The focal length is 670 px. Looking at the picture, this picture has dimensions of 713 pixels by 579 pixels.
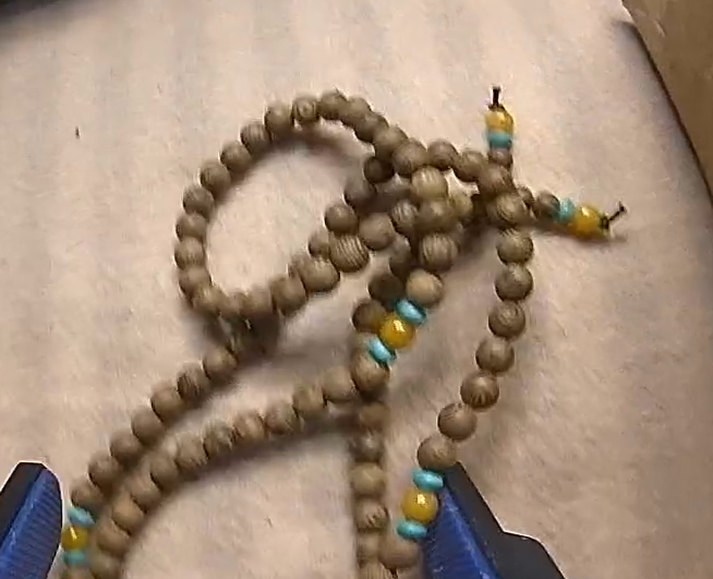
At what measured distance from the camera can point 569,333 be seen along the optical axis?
0.126 meters

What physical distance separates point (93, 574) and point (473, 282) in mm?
95

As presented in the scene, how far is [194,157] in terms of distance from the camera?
148mm

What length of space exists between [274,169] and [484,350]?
6.1 cm

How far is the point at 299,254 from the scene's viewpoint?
0.137 meters

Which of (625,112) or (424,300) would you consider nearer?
(424,300)

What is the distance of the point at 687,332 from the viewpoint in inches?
4.80

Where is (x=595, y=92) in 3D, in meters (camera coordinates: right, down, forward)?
(0.055, -0.044, 0.140)

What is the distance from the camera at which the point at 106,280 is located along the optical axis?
142 millimetres

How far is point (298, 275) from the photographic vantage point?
0.419 feet

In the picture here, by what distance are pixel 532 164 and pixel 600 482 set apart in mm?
65

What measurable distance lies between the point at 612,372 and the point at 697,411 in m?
0.020

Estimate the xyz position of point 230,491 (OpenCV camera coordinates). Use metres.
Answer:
(-0.024, 0.039, 0.125)

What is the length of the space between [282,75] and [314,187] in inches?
1.21

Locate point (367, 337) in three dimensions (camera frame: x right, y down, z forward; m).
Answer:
(0.002, 0.009, 0.124)

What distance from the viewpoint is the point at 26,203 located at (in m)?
0.152

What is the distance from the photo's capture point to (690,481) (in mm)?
114

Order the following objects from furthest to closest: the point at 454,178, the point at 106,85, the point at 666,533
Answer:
1. the point at 106,85
2. the point at 454,178
3. the point at 666,533

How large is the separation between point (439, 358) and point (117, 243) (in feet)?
0.248

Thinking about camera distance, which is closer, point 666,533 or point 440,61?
point 666,533

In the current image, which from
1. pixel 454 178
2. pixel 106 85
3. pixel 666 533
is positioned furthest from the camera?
pixel 106 85

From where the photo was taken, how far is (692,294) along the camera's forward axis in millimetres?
124

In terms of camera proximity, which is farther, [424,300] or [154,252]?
[154,252]
